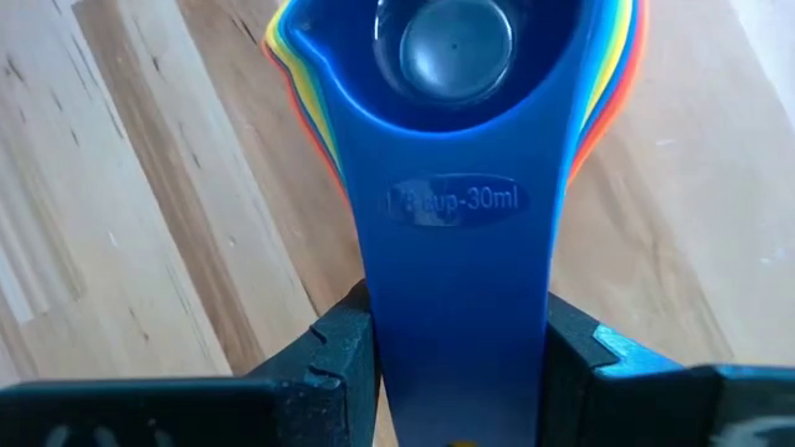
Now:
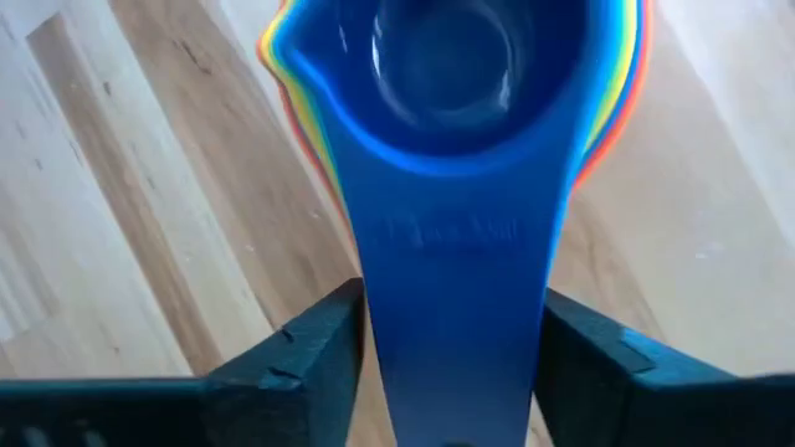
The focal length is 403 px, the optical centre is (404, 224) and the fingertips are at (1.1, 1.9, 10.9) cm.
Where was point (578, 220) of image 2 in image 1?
[642, 218]
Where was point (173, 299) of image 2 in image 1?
[212, 286]
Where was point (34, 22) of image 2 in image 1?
out of view
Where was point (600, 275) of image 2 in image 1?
[663, 273]
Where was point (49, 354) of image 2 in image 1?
[70, 339]
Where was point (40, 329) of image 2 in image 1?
[63, 311]
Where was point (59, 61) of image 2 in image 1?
[105, 33]
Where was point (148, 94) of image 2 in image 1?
[201, 73]
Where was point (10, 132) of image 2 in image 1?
[45, 102]
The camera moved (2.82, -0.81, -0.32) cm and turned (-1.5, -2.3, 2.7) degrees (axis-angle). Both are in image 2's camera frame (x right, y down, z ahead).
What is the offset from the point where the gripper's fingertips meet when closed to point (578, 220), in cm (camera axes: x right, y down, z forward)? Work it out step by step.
Same point in image 1: (642, 218)
Lens distortion: small
Without the rotation = (642, 218) rotated by (1.5, 2.3, -2.7) degrees = (664, 195)
Shift in x = 664 - 578 = 86 px
Pixels from centre = 664 - 404 = 260 px
Depth = (focal length · move right - pixels from centre · move ahead) / shift = (403 · 2.82 - 260 · (-0.32)) / 86 = (1136.46 - (-83.2)) / 86 = 1219.66 / 86 = 14.2 cm
Right of the camera = (x - centre x) · depth / focal length = (578 - 404) · 14.2 / 403 = 6.1 cm
Down from the camera = (y - centre y) · depth / focal length = (220 - 224) · 14.2 / 403 = -0.1 cm
Offset = (right, down, depth) - fingertips = (6.1, -0.1, 14.2) - (1.1, 1.9, 10.9) = (5.0, -2.0, 3.3) cm
Between the fingers? no
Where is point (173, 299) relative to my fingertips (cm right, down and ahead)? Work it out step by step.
Same point in image 1: (212, 286)
Lens distortion: small
Without the rotation = (212, 286) rotated by (1.5, 2.3, -2.7) degrees = (235, 283)
Shift in x = 235 - 173 = 62 px
Pixels from centre = 235 - 404 = -169 px
Depth = (focal length · move right - pixels from centre · move ahead) / shift = (403 · 2.82 - (-169) · (-0.32)) / 62 = (1136.46 - 54.08) / 62 = 1082.38 / 62 = 17.5 cm
Right of the camera = (x - centre x) · depth / focal length = (173 - 404) · 17.5 / 403 = -10.0 cm
Down from the camera = (y - centre y) · depth / focal length = (299 - 224) · 17.5 / 403 = 3.3 cm
Offset = (right, down, depth) - fingertips = (-10.0, 3.3, 17.5) - (1.1, 1.9, 10.9) = (-11.1, 1.4, 6.6) cm
Between the fingers? no
